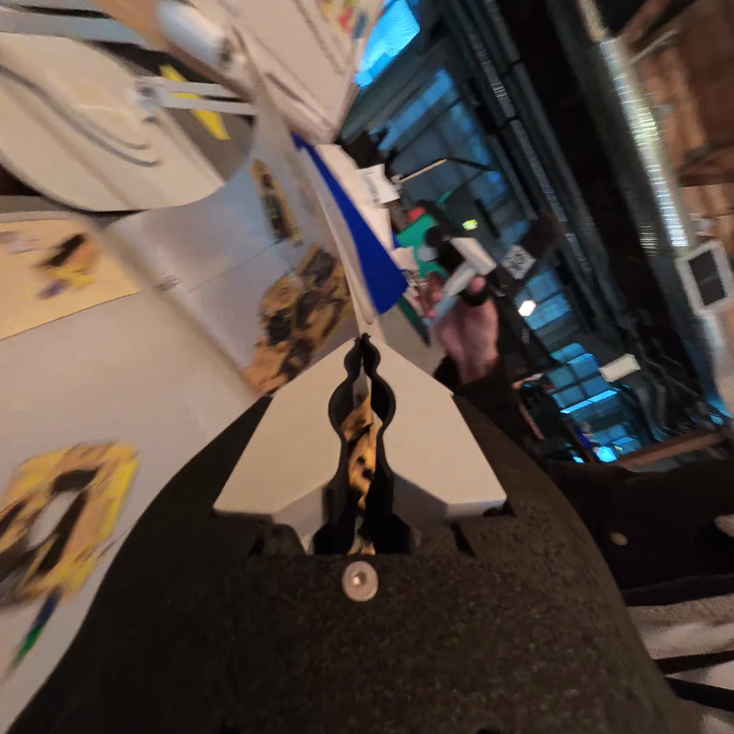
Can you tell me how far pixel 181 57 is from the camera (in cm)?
15.2

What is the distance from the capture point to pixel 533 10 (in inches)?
141.69

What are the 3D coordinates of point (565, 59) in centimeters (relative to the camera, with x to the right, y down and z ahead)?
(235.6, -364.6, 364.6)

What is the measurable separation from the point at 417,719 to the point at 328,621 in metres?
0.015

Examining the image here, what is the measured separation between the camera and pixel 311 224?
17.4 cm

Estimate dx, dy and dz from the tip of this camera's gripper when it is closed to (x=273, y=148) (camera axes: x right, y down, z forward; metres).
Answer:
(-0.048, -0.098, 0.005)

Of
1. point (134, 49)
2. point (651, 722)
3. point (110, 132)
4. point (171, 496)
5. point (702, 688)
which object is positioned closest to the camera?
point (651, 722)

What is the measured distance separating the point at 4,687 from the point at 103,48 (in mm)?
499

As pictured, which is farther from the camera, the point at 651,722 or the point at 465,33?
the point at 465,33

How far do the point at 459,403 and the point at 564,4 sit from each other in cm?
405.8

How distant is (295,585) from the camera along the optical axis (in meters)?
0.049

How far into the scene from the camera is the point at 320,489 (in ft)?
0.223

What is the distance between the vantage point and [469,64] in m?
4.842

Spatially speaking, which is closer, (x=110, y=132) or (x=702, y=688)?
(x=110, y=132)

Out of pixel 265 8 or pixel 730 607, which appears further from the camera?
pixel 730 607

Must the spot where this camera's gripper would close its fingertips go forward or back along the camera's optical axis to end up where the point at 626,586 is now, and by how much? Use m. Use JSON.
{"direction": "forward", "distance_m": 0.183}

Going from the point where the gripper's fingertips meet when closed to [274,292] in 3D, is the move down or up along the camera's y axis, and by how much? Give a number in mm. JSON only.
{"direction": "up", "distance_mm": 37}

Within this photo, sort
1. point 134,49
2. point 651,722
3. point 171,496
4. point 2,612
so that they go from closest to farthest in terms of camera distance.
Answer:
1. point 651,722
2. point 171,496
3. point 2,612
4. point 134,49

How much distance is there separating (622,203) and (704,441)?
3386mm

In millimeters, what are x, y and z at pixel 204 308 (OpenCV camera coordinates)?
(-114, -41, 216)

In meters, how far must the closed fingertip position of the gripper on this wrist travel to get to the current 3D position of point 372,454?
0.136

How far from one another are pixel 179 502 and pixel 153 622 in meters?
0.024

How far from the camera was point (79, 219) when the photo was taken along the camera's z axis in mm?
197

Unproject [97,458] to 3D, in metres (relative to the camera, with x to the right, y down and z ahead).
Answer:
(-0.116, 0.039, 0.132)

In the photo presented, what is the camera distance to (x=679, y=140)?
3.123 metres

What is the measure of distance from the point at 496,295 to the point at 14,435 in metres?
0.431

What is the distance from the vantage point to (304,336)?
0.217 m
